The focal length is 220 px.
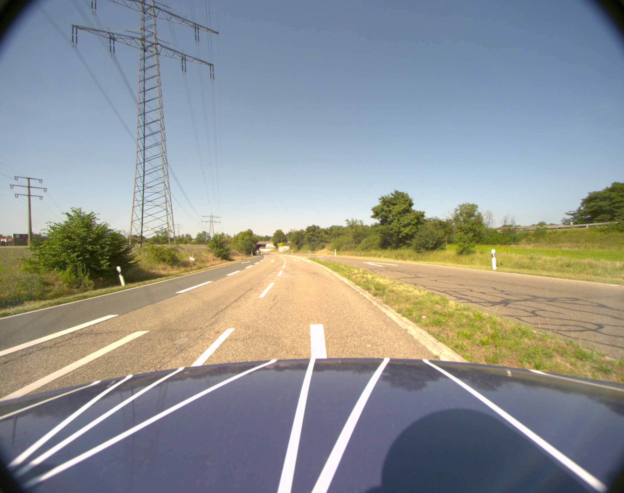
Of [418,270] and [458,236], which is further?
[458,236]

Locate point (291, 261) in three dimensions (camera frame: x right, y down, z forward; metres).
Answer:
(-2.72, 1.65, 28.04)

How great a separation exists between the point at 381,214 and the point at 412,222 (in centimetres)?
401

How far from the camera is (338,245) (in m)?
48.3

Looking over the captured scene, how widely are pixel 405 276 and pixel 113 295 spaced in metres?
13.9

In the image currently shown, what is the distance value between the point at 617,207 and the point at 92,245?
9515 cm

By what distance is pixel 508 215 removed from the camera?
42308 mm

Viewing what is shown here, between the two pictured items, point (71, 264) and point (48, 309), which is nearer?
point (48, 309)

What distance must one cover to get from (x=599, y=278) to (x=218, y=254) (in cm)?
3757

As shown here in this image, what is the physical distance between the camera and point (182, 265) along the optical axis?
21.8 m

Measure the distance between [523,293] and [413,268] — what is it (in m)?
8.80

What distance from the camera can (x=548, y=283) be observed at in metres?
8.68

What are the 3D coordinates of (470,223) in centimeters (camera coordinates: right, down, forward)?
(1340, -221, 1863)

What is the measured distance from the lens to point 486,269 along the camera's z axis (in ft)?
44.4

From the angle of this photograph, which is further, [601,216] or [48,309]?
[601,216]

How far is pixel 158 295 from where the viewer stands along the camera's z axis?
9.00m

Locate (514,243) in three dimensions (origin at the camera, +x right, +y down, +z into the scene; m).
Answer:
(36.84, -1.08, 40.19)

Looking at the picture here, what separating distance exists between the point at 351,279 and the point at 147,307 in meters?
7.79

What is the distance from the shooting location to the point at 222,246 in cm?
3595

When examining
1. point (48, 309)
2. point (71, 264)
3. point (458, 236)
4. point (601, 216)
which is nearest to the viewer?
point (48, 309)

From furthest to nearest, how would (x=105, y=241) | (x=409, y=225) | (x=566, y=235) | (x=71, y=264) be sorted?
(x=566, y=235) → (x=409, y=225) → (x=105, y=241) → (x=71, y=264)

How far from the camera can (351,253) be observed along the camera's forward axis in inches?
1626

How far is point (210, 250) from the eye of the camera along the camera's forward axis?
3535 centimetres
